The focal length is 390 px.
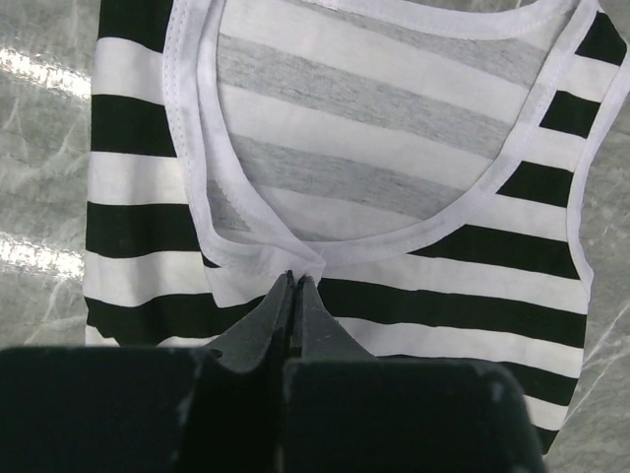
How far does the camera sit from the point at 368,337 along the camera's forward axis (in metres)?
0.201

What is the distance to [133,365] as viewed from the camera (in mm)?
33

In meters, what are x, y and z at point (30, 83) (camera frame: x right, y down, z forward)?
(-0.110, -0.060, 0.148)

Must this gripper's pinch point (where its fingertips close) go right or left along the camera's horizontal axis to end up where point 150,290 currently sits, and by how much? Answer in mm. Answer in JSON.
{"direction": "left", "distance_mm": 65}

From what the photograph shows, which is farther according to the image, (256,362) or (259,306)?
(259,306)

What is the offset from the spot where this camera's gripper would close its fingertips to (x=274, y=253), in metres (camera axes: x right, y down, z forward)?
(-0.012, -0.011, 0.024)

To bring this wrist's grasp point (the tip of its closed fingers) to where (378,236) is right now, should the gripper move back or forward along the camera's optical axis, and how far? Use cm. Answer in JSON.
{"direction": "forward", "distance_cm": 4.2}

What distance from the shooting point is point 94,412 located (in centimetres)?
3.1

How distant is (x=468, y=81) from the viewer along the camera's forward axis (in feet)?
0.602

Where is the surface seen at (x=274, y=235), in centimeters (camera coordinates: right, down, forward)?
(-1.8, -0.2, 17.4)

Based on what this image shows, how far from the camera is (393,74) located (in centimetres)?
17.5

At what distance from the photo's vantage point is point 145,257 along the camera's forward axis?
0.163 m

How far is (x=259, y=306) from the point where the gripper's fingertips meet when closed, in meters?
0.042

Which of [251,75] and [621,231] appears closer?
[251,75]

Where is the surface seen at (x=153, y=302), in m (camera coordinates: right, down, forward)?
(-0.070, 0.027, 0.168)

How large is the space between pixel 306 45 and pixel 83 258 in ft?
0.437

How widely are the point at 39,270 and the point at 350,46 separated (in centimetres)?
16.5

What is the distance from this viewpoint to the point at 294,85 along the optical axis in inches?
6.55

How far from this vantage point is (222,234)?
0.172m

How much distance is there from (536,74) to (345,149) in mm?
107

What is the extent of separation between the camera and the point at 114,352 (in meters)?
0.034

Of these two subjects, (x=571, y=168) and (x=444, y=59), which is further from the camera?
(x=571, y=168)

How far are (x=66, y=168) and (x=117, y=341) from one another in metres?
0.076

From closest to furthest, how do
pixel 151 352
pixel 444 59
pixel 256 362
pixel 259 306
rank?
pixel 151 352 → pixel 256 362 → pixel 259 306 → pixel 444 59

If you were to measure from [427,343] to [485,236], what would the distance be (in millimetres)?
65

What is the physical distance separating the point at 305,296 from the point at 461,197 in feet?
0.381

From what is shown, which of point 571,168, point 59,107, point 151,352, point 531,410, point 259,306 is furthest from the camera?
point 531,410
